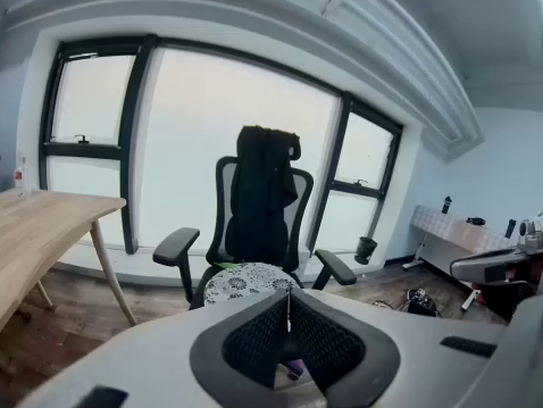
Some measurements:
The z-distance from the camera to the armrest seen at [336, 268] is 58 cm.
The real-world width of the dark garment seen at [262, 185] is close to 32 cm.
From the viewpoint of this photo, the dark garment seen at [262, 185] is 85 cm away.
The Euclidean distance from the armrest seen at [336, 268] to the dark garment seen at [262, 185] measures 51 cm.
